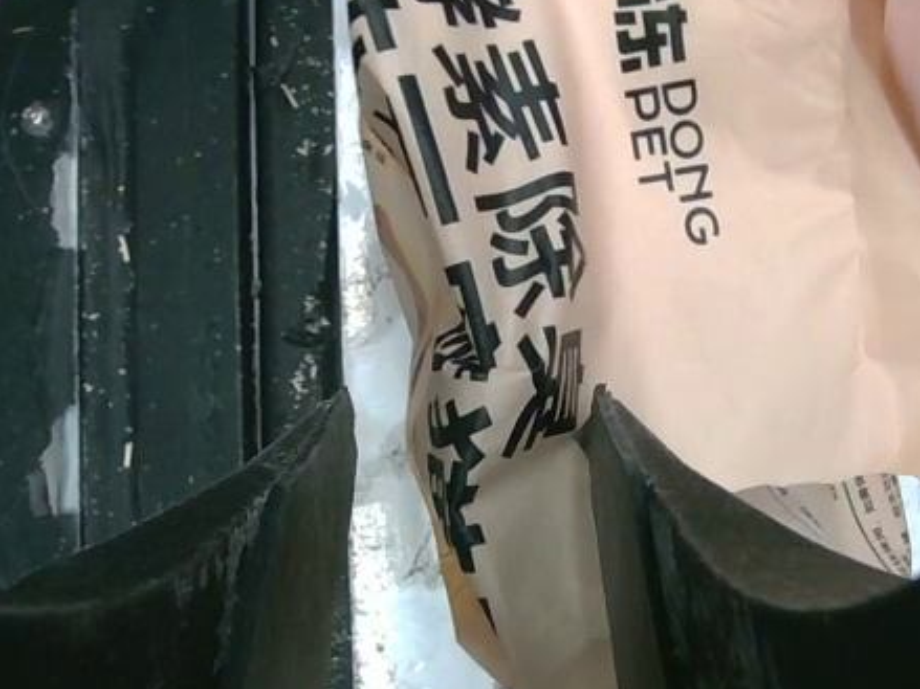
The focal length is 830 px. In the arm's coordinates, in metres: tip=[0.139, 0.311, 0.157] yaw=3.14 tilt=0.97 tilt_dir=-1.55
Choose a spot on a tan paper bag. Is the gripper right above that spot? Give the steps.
Tan paper bag: at (673, 135)
Going straight down, the gripper lands at: (470, 420)
Error right in the picture ≈ 0.039 m
Error up in the picture ≈ 0.054 m
Picture right, in the arm's axes = (cos(yaw), sin(yaw)) = (cos(3.14), sin(3.14)) = (-1.000, 0.002)
Picture up, in the arm's axes = (-sin(yaw), cos(yaw)) = (-0.002, -1.000)
Move = error right * picture right + error up * picture up = 0.039 * (-1.000, 0.002) + 0.054 * (-0.002, -1.000) = (-0.039, -0.054) m
Goal = tip + move = (0.139, 0.311) + (-0.039, -0.054) = (0.100, 0.257) m
Length of the move = sqrt((-0.039)^2 + (-0.054)^2) = 0.067 m
Lined up (within 0.02 m)? 0.067 >= 0.02, so no
